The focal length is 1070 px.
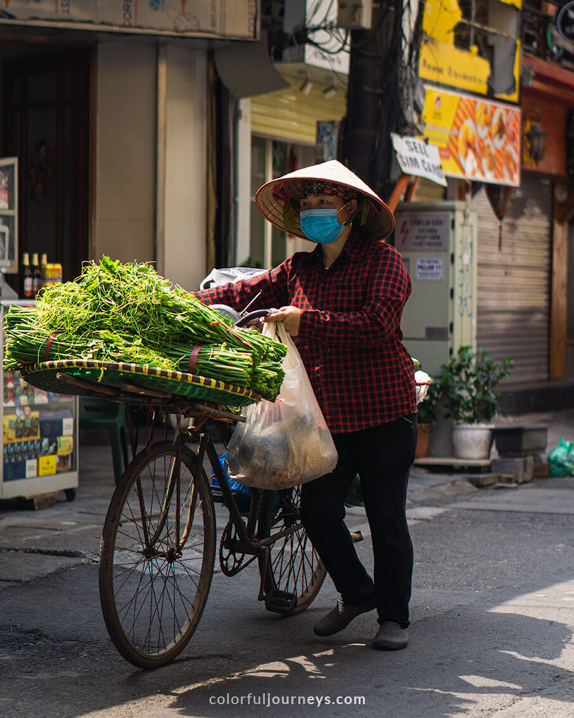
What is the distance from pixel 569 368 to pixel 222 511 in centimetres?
1283

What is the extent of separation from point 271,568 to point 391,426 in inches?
36.3

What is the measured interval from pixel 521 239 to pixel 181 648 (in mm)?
13944

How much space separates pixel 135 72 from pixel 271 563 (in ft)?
21.9

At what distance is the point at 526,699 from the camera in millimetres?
3746

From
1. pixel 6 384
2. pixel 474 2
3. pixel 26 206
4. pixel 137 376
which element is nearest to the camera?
pixel 137 376

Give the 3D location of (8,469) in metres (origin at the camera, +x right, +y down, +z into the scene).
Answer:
(-1.85, 0.74, 7.11)

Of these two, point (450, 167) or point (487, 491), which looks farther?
point (450, 167)

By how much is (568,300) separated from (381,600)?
15445 millimetres

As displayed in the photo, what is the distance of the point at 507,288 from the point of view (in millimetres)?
16656

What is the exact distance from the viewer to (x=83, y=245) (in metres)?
10.4

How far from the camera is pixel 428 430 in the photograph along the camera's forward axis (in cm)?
985

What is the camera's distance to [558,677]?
13.1 feet

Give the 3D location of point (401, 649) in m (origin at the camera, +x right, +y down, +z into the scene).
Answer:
(0.46, 1.18, 4.32)

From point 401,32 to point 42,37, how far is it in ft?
10.6

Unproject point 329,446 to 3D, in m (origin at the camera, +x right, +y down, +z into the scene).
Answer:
(0.17, 0.34, 4.18)

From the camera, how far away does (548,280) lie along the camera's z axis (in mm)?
18047

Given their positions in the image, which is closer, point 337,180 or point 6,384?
point 337,180

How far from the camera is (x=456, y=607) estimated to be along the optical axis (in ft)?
16.6

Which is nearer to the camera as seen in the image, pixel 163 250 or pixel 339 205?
pixel 339 205

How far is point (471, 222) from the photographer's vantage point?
10.3m

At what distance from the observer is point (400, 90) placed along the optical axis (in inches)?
367

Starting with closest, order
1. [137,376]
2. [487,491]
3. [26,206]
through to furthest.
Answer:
1. [137,376]
2. [487,491]
3. [26,206]
